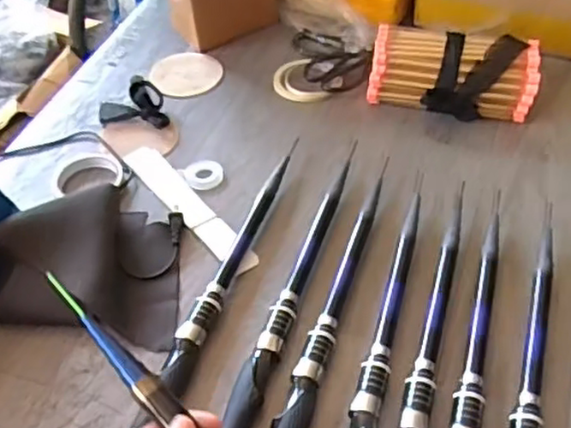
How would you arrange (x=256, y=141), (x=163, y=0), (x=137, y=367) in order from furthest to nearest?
(x=163, y=0) > (x=256, y=141) > (x=137, y=367)

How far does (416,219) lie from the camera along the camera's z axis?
0.769 m

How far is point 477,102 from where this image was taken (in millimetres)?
878

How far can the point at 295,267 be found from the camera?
718 mm

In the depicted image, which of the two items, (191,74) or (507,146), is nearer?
(507,146)

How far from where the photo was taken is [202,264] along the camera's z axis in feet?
2.490

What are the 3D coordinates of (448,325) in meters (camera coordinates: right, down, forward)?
(0.164, 0.113, 0.671)

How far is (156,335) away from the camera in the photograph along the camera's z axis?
0.684 meters

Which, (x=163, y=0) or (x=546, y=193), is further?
(x=163, y=0)

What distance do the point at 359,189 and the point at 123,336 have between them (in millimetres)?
332

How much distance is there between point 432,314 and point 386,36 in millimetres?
419

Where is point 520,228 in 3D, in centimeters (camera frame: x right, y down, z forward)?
(26.6, 1.7, 76.4)

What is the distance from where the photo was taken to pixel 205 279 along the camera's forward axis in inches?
29.22

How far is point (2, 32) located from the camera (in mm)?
1936

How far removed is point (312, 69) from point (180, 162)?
0.821 ft

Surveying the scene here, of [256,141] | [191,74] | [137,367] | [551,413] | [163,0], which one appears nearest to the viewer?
[137,367]

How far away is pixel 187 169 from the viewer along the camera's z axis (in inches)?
33.74

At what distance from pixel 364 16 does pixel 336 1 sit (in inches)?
2.20

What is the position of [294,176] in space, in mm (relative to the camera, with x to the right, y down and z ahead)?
(10, -46, 841)

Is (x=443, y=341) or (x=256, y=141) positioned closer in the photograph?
(x=443, y=341)

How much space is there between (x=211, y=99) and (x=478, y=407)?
0.579 m

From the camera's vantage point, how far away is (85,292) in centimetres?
67.6

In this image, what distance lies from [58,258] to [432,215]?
0.422 m
